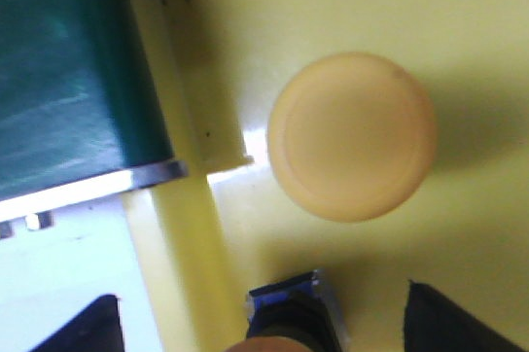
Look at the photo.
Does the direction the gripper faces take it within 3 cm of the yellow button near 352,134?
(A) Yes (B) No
B
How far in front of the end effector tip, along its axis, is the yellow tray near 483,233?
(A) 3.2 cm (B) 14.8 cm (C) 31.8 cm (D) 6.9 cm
D
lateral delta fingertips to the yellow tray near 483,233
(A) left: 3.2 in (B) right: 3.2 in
B
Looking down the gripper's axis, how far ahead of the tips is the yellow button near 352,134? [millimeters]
11 mm.
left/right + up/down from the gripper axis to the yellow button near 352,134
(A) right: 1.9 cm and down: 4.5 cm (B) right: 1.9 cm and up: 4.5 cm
B
